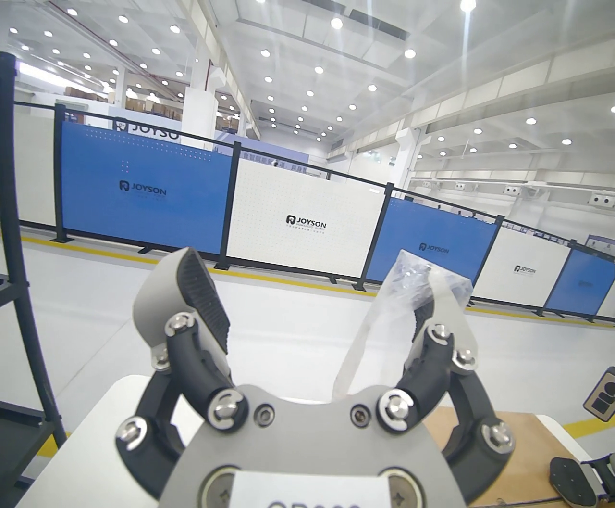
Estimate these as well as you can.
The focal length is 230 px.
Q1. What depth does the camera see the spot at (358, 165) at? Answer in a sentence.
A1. I'd say 10.73 m.

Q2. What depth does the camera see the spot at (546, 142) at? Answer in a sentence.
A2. I'd say 7.52 m.

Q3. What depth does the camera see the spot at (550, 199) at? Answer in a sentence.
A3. I'd say 7.37 m.

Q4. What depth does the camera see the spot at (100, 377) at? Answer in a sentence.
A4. I'd say 0.96 m.

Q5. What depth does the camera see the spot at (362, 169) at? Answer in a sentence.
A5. I'd say 10.78 m.

